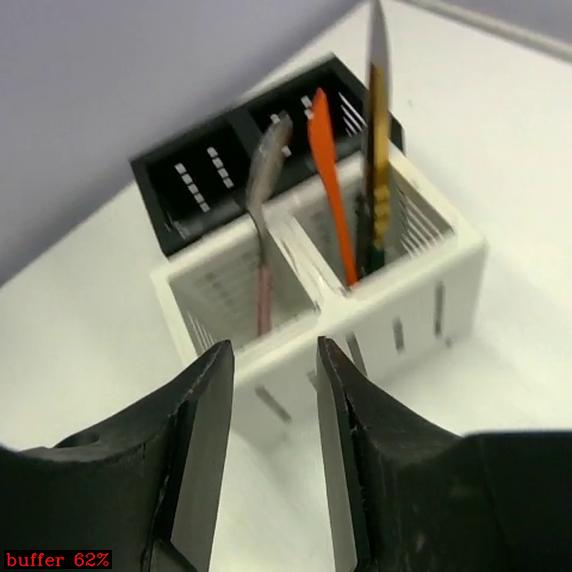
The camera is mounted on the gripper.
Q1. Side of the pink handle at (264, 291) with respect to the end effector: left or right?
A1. left

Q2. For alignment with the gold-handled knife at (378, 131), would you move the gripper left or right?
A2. right

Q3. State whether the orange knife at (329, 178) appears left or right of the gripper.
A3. right

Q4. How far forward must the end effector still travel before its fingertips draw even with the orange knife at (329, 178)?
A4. about 0.169 m

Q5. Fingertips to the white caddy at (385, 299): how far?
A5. about 0.127 m

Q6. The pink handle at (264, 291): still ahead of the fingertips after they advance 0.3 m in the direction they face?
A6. no

